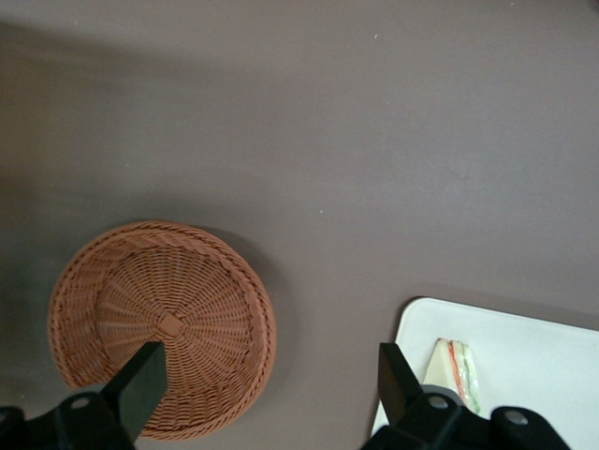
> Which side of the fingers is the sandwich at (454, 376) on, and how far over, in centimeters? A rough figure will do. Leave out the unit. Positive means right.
+23
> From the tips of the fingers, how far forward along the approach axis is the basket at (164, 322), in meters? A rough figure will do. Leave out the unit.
0.32
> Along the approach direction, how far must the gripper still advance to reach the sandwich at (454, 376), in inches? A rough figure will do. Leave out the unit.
12
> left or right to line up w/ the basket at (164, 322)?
left
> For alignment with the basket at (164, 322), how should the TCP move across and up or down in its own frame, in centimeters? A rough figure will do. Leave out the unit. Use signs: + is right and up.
[-18, -13]
